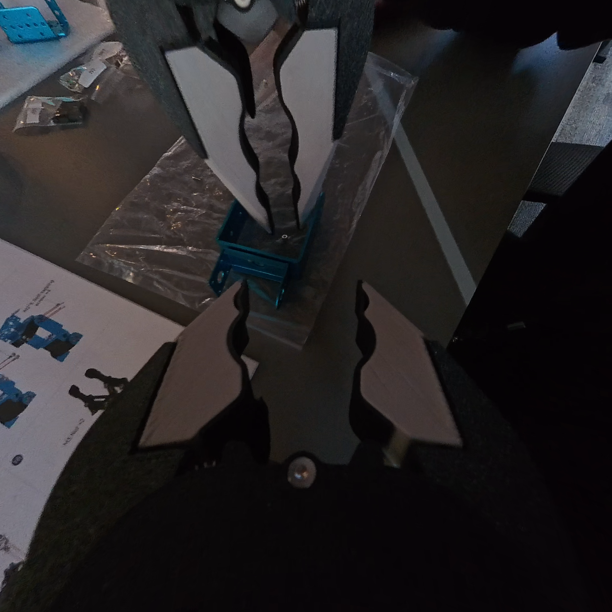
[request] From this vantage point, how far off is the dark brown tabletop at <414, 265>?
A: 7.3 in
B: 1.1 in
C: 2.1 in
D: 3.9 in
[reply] A: 7.3 in
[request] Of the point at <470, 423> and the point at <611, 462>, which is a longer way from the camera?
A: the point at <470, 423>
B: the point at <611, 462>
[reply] B: the point at <611, 462>
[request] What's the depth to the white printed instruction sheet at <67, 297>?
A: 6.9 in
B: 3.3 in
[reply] A: 6.9 in
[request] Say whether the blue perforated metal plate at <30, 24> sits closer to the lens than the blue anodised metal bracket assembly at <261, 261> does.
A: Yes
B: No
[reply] B: No
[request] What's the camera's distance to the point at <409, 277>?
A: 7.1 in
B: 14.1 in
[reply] A: 7.1 in
